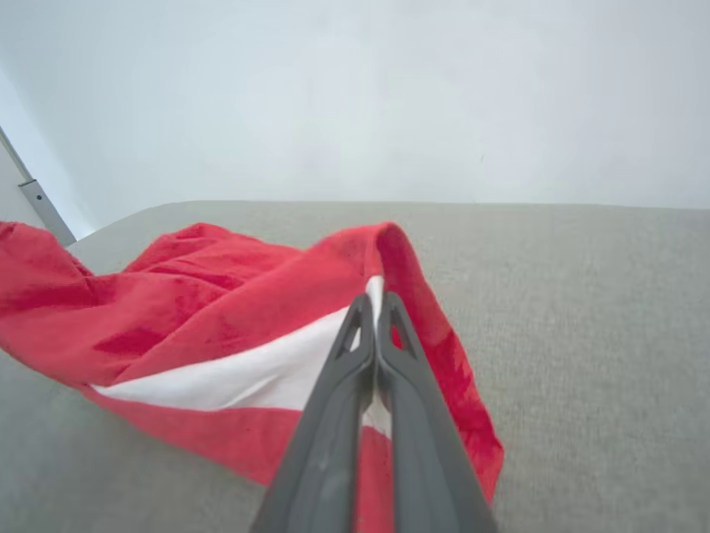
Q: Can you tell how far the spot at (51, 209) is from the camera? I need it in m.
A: 1.137 meters
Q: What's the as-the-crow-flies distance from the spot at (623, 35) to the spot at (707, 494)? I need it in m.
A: 0.495 meters
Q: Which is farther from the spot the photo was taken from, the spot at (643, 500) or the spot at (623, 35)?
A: the spot at (623, 35)
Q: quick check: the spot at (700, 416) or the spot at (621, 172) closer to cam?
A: the spot at (700, 416)
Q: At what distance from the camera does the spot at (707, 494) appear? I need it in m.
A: 0.124 meters
